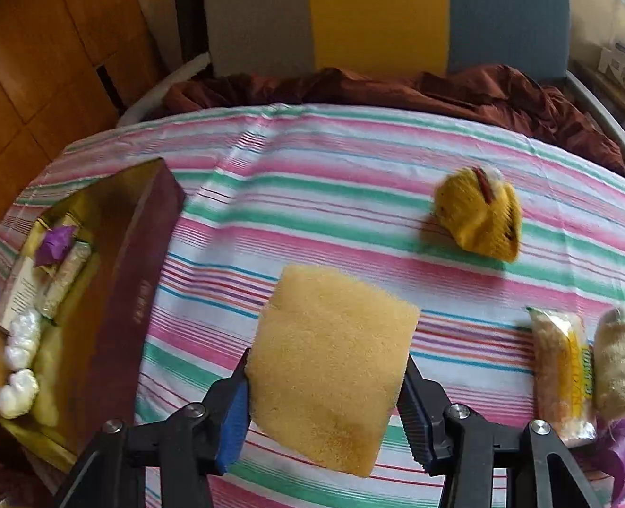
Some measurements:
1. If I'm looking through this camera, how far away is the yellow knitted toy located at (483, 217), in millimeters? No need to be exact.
173 millimetres.
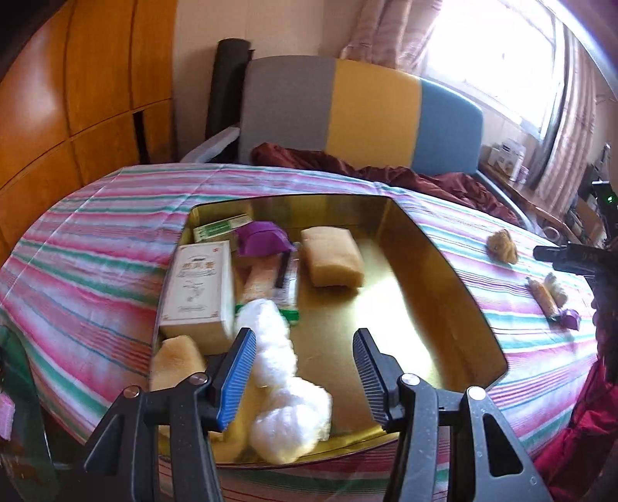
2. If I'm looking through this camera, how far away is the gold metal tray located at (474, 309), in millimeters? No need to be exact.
180 millimetres.
